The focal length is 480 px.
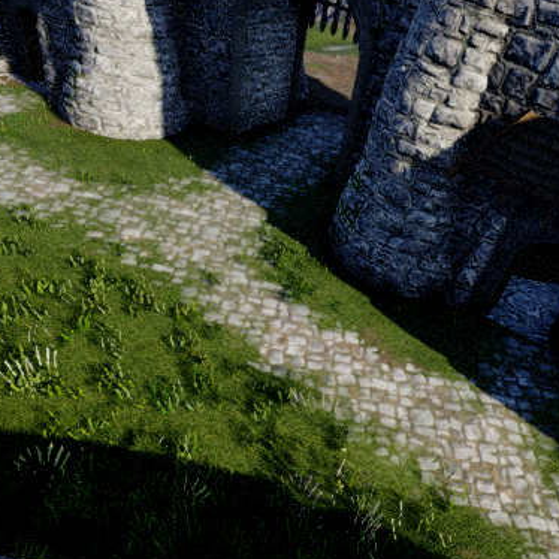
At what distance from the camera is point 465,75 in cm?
1001

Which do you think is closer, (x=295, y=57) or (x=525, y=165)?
(x=525, y=165)

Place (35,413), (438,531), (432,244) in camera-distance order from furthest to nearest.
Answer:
(432,244) → (35,413) → (438,531)

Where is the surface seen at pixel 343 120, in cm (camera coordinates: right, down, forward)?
(320, -770, 2319)

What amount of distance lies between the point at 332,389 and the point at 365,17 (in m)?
11.0

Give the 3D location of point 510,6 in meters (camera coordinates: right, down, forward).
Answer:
(4.64, -5.45, 9.20)

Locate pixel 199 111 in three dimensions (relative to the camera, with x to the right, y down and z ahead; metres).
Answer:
(-3.07, -6.72, 19.90)

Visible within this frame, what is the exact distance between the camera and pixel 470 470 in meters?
8.82

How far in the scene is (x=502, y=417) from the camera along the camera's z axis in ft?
32.3

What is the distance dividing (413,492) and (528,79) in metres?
8.61

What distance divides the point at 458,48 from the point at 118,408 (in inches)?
391

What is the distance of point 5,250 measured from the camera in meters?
12.0

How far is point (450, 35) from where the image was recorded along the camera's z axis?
9.79 metres

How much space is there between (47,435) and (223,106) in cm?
1413

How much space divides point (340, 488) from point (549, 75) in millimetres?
9082

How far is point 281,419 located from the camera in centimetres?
932

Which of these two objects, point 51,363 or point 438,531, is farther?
point 51,363

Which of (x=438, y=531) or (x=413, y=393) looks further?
(x=413, y=393)

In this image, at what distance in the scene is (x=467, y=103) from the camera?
10343 millimetres

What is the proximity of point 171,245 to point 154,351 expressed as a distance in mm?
3829

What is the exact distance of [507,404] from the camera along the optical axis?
399 inches

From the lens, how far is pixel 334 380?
10.2 meters

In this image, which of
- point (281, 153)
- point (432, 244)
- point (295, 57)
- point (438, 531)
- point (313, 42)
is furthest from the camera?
point (313, 42)
